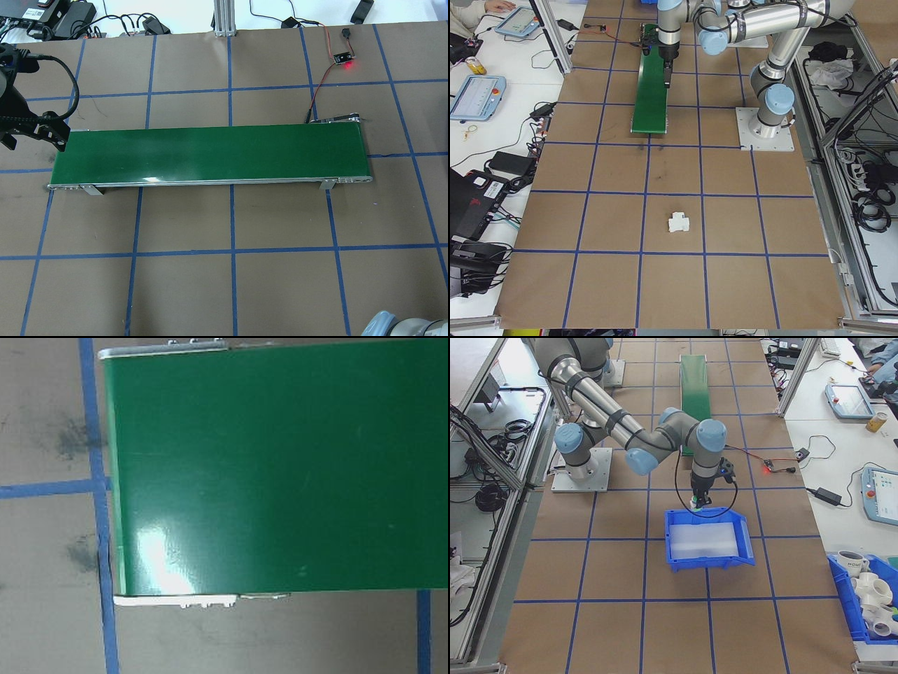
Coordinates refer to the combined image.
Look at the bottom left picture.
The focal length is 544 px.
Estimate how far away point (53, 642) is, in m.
0.436
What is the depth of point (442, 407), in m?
0.326
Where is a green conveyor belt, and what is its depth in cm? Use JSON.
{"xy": [347, 462], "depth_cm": 33.4}
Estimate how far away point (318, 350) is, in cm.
32.5
